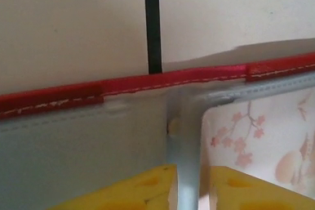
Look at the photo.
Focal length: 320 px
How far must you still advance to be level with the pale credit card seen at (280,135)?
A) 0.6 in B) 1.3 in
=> A) 0.6 in
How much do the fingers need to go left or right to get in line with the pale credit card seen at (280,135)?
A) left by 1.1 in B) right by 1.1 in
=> B) right by 1.1 in
